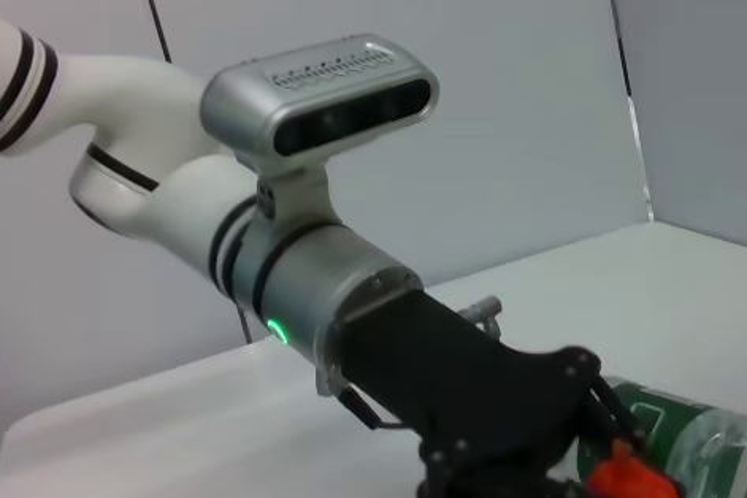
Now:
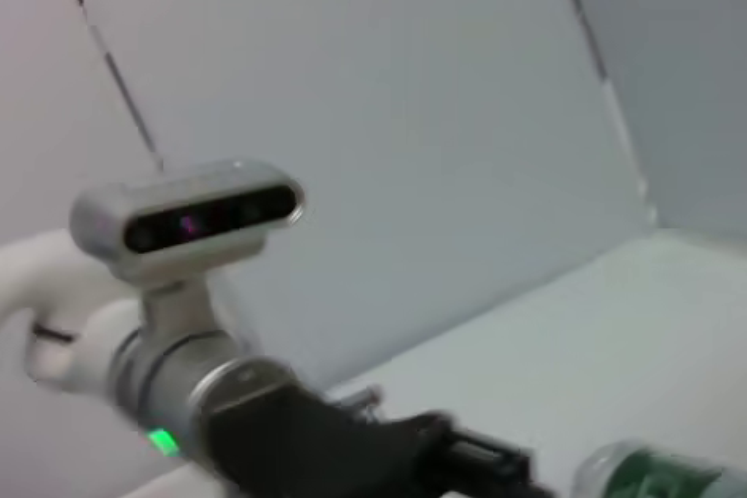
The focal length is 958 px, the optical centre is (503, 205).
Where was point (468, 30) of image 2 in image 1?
[497, 2]
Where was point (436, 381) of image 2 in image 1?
hidden
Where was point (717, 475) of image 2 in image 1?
[703, 410]
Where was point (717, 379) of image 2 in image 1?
[702, 357]
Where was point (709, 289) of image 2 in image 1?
[700, 282]
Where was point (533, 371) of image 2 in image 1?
[516, 335]
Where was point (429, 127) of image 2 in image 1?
[444, 90]
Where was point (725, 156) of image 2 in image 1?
[733, 156]
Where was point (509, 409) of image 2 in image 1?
hidden
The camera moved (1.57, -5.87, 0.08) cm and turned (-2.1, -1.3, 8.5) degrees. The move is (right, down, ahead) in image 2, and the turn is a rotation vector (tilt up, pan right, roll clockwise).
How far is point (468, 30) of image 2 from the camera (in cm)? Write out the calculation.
In image 1: (497, 2)
Lens distortion: small
With the camera's turn undone = (497, 2) rotated by (2.1, 1.3, -8.5) degrees = (486, -33)
Parallax in y = -33 − 30 = -63 px
Pixels from centre = -33 − 205 = -238 px
Depth = (focal length × move down − pixels from centre × move ahead) / parallax = (958 × (-5.87) − (-238) × 0.08) / (-63) = (-5623.46 − (-19.04)) / (-63) = -5604.42 / (-63) = 89.0 cm
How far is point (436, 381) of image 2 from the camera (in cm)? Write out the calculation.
In image 1: hidden, so can't triangulate
Depth ≈ 79.4 cm
